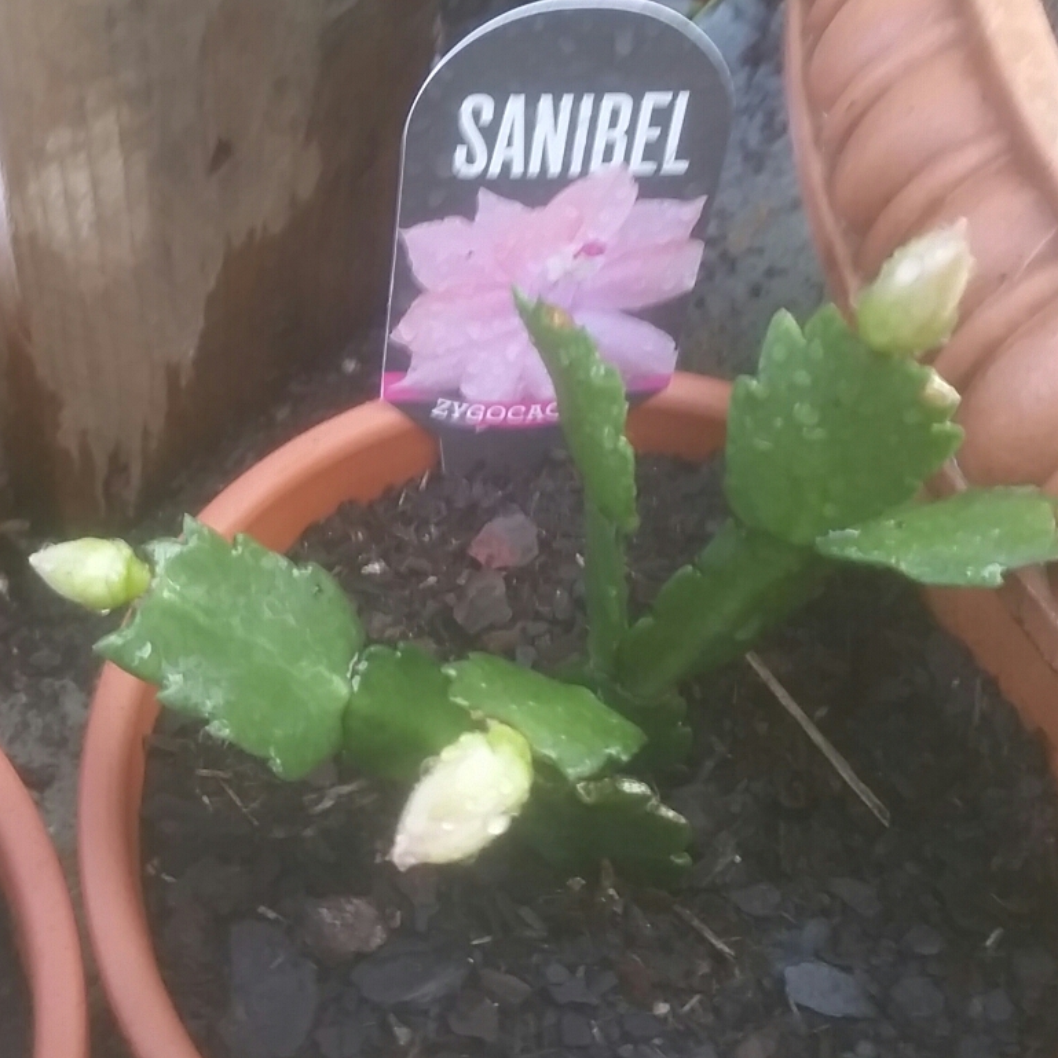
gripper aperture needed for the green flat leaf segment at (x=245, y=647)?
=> about 31 millimeters
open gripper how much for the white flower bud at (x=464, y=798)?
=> about 14 millimeters
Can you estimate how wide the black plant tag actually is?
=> about 57 millimeters
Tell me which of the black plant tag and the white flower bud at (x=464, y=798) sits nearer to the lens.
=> the white flower bud
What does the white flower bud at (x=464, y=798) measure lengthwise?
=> about 26 millimeters
